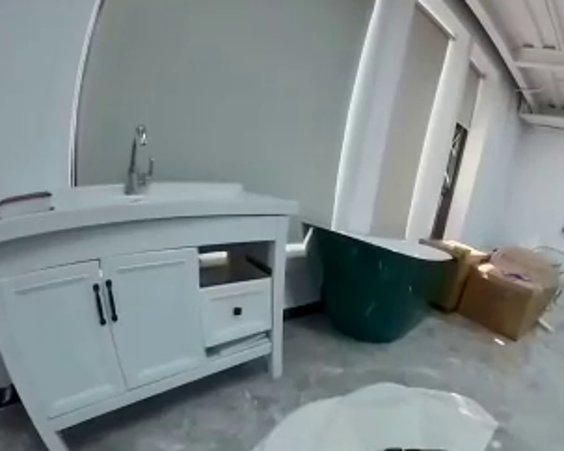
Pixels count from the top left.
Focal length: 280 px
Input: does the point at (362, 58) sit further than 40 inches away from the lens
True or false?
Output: True.
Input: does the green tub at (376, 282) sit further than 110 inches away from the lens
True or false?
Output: False.
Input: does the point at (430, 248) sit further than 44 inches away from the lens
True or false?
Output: True.
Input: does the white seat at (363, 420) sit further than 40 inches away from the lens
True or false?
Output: False.
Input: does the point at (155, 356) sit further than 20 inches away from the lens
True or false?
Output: True.
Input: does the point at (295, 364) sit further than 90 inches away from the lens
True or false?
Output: False.
